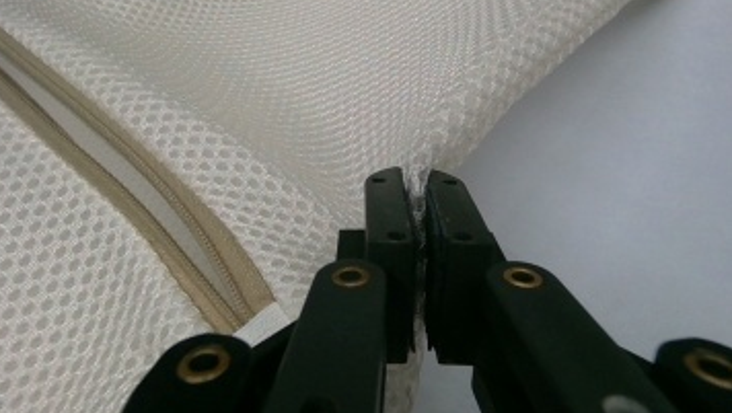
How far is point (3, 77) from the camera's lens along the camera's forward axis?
15.9 cm

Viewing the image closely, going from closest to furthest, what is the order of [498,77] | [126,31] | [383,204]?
[383,204], [498,77], [126,31]

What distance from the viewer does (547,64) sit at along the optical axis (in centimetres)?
13.1

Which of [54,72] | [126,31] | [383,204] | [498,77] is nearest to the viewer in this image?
[383,204]

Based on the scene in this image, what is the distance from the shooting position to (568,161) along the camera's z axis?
0.16 meters

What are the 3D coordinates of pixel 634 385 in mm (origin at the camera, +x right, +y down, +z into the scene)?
(29, 19, 48)

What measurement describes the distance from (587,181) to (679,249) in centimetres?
3.4

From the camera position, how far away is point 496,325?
0.06 meters

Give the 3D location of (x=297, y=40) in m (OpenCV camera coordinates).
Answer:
(-0.029, -0.071, 0.188)

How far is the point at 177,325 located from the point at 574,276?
0.11 metres

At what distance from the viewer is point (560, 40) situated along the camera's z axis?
131 mm

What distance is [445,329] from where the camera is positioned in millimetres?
77

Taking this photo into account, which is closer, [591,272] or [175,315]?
[175,315]

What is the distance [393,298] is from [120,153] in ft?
0.31

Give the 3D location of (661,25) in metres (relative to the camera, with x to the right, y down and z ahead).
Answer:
(0.129, -0.079, 0.189)

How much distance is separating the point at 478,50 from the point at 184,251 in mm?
114

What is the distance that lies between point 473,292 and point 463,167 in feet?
0.30

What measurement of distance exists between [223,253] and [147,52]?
12.2 cm

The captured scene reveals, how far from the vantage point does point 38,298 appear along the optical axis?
0.11m

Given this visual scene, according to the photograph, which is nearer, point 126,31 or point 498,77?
point 498,77

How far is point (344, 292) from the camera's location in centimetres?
6.6

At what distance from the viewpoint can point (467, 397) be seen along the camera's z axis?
12.4 cm

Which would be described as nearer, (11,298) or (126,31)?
(11,298)
